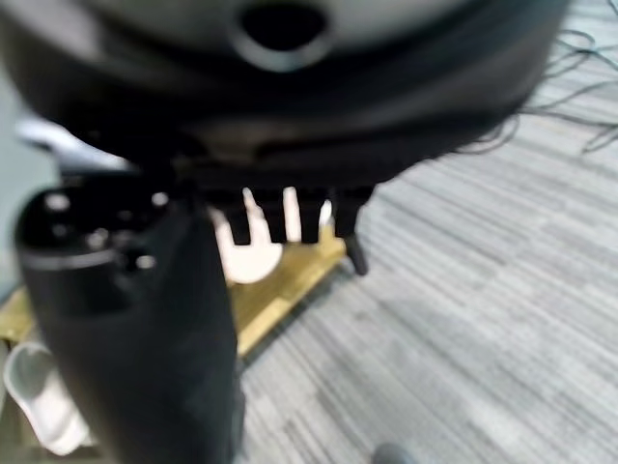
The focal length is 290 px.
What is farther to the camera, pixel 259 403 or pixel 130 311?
pixel 259 403

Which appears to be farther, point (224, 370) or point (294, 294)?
point (294, 294)

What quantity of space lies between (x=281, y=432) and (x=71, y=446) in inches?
12.74

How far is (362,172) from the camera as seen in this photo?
0.064 m

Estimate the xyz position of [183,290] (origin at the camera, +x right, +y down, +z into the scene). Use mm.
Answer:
(-30, 12, 70)

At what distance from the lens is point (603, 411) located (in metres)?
0.408

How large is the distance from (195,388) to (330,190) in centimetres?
6.9

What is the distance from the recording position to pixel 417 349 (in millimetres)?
529

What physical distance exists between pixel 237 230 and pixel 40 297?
0.065 m

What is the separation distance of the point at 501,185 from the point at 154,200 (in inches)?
28.50

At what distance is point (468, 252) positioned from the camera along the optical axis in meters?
0.580

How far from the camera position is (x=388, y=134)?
0.053m

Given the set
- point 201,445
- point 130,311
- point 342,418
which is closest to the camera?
point 130,311

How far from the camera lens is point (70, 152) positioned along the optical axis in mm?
60

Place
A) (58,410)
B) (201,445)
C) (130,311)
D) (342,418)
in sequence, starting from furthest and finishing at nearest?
(342,418)
(58,410)
(201,445)
(130,311)

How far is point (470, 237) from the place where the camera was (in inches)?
23.35

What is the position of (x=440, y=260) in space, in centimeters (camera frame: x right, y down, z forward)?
(26.8, 3.8, 59.1)

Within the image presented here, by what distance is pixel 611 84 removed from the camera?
632 mm

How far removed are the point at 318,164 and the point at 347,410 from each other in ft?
1.853

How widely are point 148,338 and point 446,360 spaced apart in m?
0.553

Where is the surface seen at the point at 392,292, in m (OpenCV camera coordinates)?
(0.171, 0.103, 0.593)

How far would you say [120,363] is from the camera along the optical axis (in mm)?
64

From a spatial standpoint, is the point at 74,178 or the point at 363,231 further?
the point at 363,231
